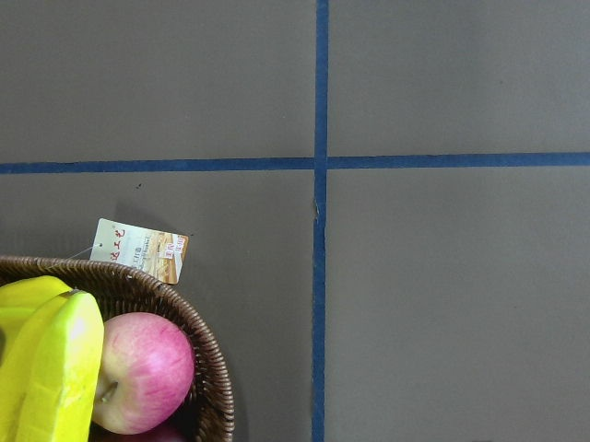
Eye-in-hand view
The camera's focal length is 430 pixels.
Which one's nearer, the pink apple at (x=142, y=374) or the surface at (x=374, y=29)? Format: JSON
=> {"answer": "pink apple at (x=142, y=374)"}
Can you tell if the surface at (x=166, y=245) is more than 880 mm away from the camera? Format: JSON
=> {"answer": false}
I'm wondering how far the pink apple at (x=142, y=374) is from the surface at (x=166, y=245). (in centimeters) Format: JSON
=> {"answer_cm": 11.2}
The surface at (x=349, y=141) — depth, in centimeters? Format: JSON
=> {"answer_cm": 34.6}
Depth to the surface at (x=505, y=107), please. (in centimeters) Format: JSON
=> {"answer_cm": 32.9}
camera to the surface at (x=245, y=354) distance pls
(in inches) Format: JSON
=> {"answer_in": 14.0}
